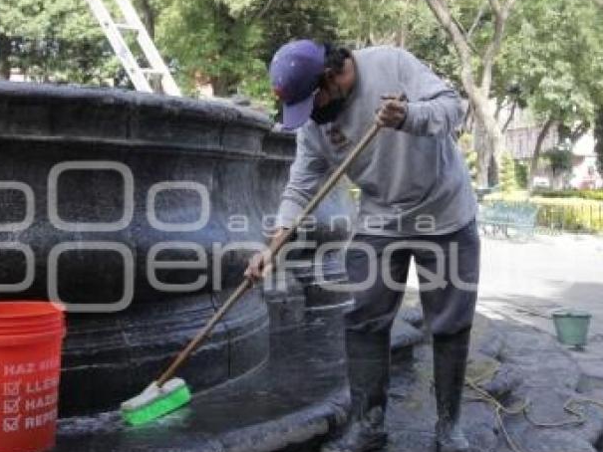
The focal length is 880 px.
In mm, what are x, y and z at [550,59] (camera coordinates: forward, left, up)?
(31139, -8587, 5762)

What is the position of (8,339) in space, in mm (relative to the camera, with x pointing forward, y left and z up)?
(2499, 842, -325)

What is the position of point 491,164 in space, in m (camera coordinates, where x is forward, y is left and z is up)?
(30.47, -6.45, 2.08)

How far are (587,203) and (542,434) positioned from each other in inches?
776

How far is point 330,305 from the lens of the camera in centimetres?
616

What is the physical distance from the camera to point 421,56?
36.4m

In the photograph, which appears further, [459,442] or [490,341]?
[490,341]

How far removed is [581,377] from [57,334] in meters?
3.72

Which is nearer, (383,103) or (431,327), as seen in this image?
(383,103)

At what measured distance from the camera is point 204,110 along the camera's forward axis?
12.2ft

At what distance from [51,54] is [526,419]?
26.3 meters

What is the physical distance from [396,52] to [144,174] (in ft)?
3.79

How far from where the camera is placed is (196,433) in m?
2.92

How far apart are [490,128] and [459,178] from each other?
987 inches

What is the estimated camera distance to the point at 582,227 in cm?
2237

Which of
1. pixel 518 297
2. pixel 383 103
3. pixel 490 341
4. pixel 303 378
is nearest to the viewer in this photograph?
pixel 383 103

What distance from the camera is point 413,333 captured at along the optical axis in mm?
4875

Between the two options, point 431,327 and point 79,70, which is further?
point 79,70

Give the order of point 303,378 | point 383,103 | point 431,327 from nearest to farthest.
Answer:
1. point 383,103
2. point 431,327
3. point 303,378

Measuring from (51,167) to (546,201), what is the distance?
2224 centimetres

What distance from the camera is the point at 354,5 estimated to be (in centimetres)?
2386

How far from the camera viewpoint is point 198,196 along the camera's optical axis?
12.7 ft

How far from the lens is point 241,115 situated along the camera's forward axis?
4.04m
